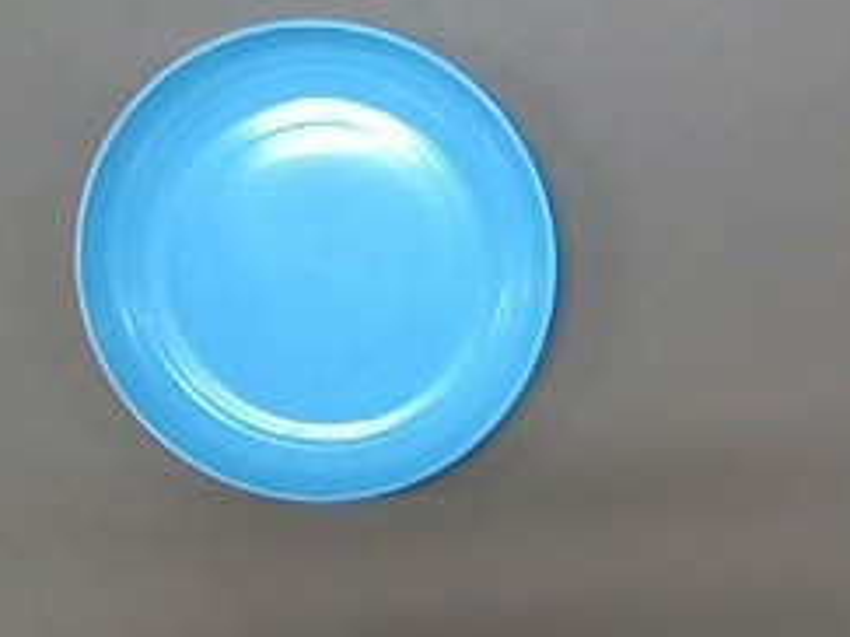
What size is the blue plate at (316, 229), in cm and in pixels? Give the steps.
Real size ≈ 19.6 cm
Edges: (316, 22), (316, 498)
Size in pixels = 498 - 22 = 476 px
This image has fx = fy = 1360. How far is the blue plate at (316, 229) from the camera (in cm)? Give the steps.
Depth = focal length × real size / size in pixels = 1360 × 19.6 / 476 = 56.0 cm
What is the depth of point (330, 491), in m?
0.570
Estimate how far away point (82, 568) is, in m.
0.598
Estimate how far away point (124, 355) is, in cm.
56.6
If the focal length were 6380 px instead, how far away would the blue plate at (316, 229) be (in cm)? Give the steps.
Depth = focal length × real size / size in pixels = 6380 × 19.6 / 476 = 262.7 cm
